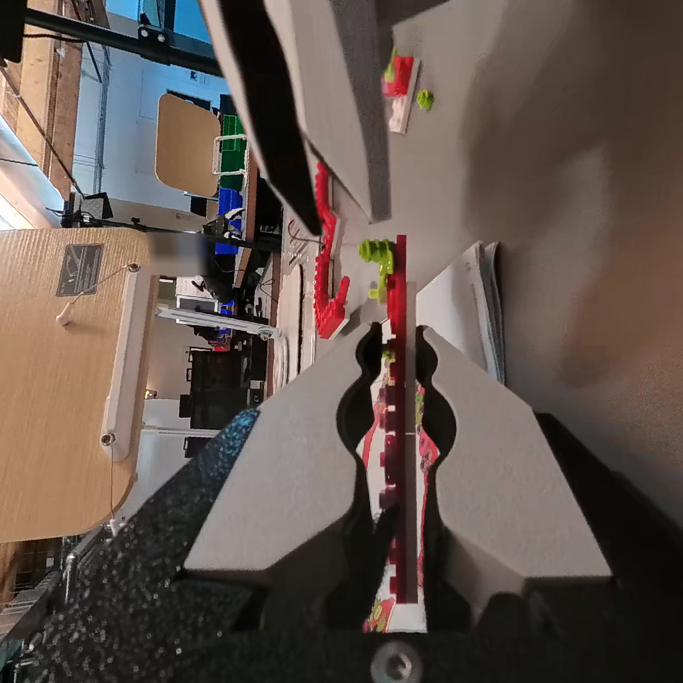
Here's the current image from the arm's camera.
The camera depth at point <523, 479> is 2.9 inches.
Relative to the camera, point <113, 305> sits at a depth of 19.7 inches.
The z-distance from the camera to point <272, 432> is 3.6 inches.
Point <354, 533> has a depth from the camera of 2.7 inches.
